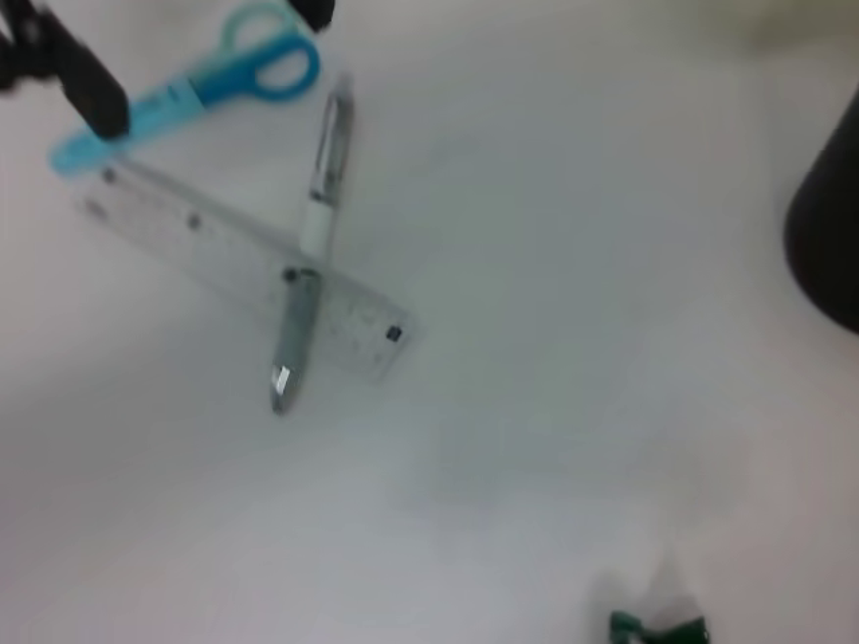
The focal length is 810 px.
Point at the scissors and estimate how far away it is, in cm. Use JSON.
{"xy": [224, 77], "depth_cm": 34.9}
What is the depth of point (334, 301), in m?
0.309
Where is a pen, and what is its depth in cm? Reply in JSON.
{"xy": [324, 200], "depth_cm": 32.0}
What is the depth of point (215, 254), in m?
0.325
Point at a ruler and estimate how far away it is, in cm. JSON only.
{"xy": [216, 244], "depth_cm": 32.7}
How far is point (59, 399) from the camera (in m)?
0.309
